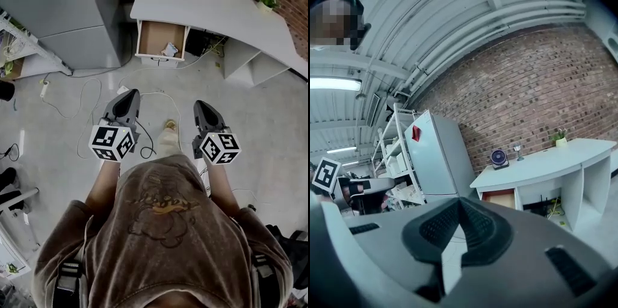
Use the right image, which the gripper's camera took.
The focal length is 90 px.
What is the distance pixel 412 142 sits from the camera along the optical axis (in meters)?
0.952

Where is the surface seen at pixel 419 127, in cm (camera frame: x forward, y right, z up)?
(85.2, -45.5, 27.1)

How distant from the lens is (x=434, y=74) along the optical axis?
4.401 feet

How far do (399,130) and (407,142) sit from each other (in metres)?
0.208

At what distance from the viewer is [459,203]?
100 millimetres

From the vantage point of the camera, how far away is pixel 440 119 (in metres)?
0.911

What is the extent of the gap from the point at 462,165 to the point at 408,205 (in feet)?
4.964

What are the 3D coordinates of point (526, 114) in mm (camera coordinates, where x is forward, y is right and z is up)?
(894, 735, 453)

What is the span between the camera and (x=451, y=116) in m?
1.364

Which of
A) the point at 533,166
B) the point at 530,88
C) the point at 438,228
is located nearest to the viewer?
the point at 438,228

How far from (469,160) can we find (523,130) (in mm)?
780

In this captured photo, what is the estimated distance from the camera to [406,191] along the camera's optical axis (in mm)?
1184

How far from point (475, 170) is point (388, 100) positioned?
221.3 cm

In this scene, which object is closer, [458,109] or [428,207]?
[428,207]

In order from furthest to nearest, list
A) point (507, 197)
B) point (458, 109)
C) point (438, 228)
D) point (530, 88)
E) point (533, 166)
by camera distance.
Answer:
point (458, 109)
point (530, 88)
point (507, 197)
point (533, 166)
point (438, 228)

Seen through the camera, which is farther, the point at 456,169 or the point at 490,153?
the point at 490,153

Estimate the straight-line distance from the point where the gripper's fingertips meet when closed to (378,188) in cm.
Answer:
16.5

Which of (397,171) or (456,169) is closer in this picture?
(456,169)

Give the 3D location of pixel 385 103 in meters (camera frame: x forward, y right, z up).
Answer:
(1.382, -1.642, 1.088)

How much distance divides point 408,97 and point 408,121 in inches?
29.47

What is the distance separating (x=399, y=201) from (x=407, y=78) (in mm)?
2440

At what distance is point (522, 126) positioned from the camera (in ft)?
3.093

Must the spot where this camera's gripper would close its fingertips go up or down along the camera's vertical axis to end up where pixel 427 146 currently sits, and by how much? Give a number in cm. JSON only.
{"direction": "up", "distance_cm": 13.1}

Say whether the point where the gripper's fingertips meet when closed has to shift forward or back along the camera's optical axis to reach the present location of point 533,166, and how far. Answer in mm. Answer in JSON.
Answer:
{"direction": "forward", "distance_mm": 499}

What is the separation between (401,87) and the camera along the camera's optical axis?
125.6 cm

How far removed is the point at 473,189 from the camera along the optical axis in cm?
110.6

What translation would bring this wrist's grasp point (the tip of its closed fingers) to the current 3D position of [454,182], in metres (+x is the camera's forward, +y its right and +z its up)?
(0.717, -0.072, -0.211)
